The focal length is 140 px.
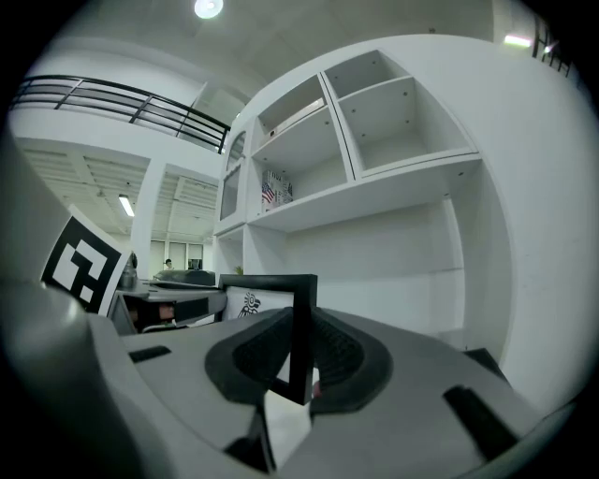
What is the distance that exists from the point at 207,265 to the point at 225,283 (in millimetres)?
6196

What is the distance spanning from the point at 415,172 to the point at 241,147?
0.80 m

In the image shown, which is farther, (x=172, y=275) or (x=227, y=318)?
(x=172, y=275)

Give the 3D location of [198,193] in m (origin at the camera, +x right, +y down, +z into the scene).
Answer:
(-2.076, -0.929, 2.397)

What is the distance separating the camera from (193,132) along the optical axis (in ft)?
6.12

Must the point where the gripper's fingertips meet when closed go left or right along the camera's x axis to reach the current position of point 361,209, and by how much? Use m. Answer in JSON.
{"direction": "right", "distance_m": 0.201}

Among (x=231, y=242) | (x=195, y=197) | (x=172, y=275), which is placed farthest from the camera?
(x=195, y=197)

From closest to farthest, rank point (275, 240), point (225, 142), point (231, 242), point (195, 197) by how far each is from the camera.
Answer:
1. point (275, 240)
2. point (231, 242)
3. point (225, 142)
4. point (195, 197)

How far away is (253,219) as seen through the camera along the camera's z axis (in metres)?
0.49

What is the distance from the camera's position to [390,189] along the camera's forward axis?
12.05 inches

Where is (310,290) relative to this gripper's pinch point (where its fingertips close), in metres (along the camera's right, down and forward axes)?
(0.014, -0.011, 0.007)

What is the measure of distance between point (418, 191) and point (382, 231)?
0.705 feet

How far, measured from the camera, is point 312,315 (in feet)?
0.33

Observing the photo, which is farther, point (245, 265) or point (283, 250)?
point (283, 250)

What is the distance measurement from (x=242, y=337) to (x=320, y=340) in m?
0.06

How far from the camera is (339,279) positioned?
0.58m

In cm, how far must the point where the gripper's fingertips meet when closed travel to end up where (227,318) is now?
9.9

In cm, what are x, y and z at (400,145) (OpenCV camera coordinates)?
(39.1, -37.6, 43.7)

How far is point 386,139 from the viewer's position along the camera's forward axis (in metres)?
0.47

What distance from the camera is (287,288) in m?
0.12

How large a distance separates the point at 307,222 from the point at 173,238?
6.14 meters

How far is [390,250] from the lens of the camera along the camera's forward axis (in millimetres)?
472

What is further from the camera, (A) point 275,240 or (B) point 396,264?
(A) point 275,240

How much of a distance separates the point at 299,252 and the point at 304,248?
1.59 inches

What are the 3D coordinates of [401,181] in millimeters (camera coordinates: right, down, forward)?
(220, -130, 265)

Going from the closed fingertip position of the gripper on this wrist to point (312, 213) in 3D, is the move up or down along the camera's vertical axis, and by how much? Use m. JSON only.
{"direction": "up", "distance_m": 0.137}

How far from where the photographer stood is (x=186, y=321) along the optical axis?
0.10 metres
